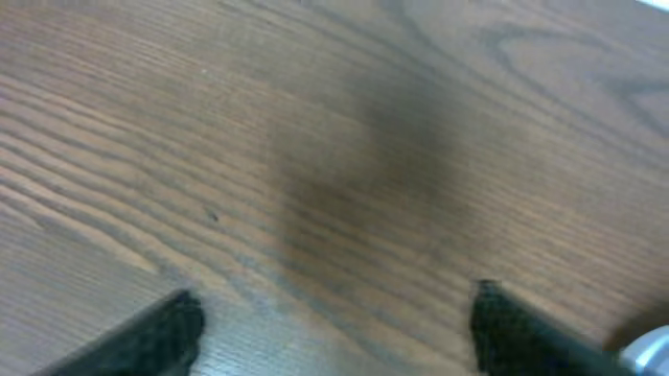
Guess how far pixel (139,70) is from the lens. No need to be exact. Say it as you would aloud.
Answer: two hundred thirty-four millimetres
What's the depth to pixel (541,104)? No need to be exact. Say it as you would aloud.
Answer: two hundred fifty-five millimetres
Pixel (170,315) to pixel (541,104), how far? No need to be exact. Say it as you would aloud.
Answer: two hundred seventy-seven millimetres
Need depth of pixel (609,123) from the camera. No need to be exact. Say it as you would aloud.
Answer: two hundred fifty-five millimetres
